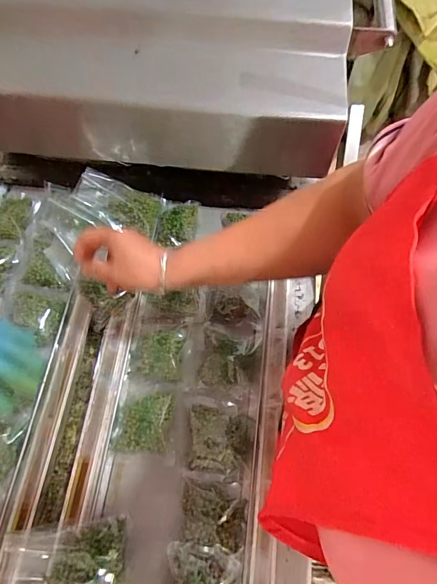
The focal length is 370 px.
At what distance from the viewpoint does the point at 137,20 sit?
540mm

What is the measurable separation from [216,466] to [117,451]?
4.98 inches

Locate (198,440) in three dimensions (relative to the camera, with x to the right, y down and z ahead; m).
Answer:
(-0.025, 0.183, 0.443)

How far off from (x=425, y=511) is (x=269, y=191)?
0.597 m

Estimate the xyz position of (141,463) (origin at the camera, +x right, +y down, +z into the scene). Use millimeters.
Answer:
(-98, 217, 452)

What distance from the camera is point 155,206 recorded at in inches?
23.62

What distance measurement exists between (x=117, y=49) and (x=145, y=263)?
0.324 meters

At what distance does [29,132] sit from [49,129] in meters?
0.035

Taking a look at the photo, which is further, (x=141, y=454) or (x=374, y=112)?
(x=374, y=112)

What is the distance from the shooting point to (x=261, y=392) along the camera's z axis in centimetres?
48.3

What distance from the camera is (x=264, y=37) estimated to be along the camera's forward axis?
0.525m

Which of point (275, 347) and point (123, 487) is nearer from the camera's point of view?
point (123, 487)

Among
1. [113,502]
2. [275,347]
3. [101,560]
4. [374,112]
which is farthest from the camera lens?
[374,112]

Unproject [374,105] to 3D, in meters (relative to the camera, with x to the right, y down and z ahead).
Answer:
(0.664, -0.787, 1.633)

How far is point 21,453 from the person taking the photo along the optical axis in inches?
17.89

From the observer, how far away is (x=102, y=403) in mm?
473

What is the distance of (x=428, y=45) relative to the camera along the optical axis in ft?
4.371

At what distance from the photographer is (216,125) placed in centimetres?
50.7

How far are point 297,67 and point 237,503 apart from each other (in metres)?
0.569

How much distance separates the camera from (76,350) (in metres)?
0.511

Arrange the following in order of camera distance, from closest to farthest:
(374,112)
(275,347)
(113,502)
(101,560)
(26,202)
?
(101,560)
(113,502)
(275,347)
(26,202)
(374,112)

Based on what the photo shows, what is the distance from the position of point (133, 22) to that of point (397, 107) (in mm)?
1634

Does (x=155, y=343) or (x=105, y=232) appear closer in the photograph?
(x=105, y=232)
